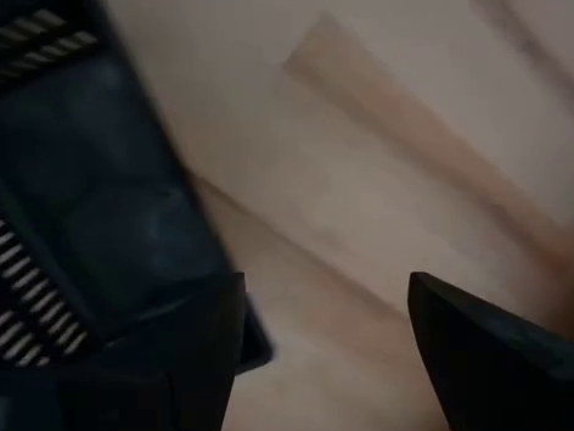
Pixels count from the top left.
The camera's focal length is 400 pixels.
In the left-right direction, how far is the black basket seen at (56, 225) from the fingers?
Left 12.4 centimeters
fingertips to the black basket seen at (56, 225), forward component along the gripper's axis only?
~7.8 centimeters
